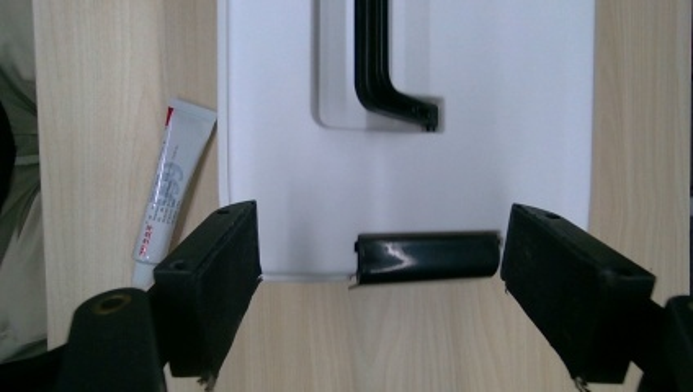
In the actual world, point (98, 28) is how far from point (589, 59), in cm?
31.1
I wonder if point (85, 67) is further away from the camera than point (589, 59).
Yes
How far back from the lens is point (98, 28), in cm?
25.3
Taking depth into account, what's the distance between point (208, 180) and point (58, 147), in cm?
10.3
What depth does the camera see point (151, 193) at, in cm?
25.0
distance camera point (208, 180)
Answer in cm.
27.3
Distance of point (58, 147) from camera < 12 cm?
No
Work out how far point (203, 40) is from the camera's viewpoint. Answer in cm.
26.9
